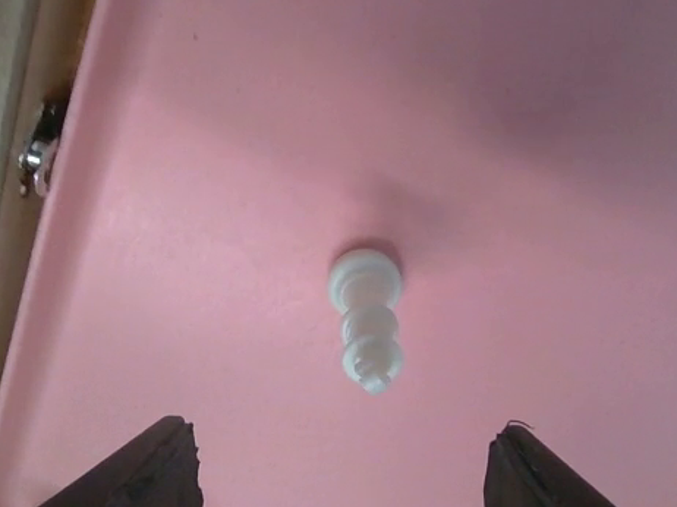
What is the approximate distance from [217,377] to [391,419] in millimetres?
54

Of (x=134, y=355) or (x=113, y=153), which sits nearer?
(x=113, y=153)

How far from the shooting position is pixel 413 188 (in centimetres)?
14.5

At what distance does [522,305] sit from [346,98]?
0.074 meters

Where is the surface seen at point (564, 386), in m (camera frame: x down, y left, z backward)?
(0.039, -0.067, -0.169)

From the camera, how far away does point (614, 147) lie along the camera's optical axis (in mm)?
140

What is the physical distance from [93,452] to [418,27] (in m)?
0.159

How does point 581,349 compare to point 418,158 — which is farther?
point 581,349

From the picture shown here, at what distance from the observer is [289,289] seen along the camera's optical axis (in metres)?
0.158

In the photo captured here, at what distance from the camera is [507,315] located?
160 millimetres

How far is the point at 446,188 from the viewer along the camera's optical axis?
145 mm

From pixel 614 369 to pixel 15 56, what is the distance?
0.171 metres

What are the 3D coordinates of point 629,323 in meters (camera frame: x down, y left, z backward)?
(0.020, -0.082, -0.160)

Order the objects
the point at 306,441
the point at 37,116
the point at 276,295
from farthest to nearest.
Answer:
the point at 306,441 > the point at 276,295 > the point at 37,116

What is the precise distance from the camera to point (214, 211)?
0.149 meters

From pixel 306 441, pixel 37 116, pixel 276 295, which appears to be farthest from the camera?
pixel 306 441

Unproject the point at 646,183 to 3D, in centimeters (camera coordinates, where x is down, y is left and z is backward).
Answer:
(-1.8, -7.8, -14.4)

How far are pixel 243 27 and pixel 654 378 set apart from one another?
0.150 m

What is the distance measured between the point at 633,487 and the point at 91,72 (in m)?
0.199

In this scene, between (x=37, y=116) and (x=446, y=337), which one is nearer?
(x=37, y=116)

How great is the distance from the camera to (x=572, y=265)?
0.504 feet

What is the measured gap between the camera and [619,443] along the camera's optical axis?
178mm

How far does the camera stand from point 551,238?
15.0 cm
